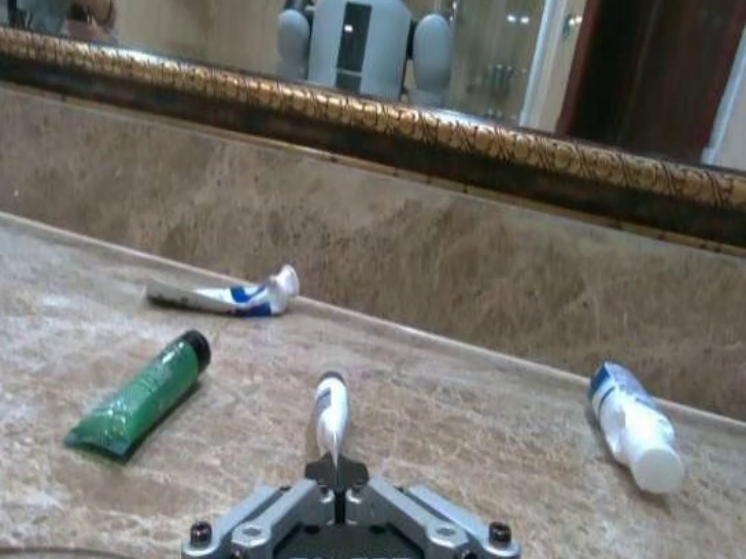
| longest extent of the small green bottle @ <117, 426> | 9.5 centimeters |
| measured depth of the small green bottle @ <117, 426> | 22.4 centimeters |
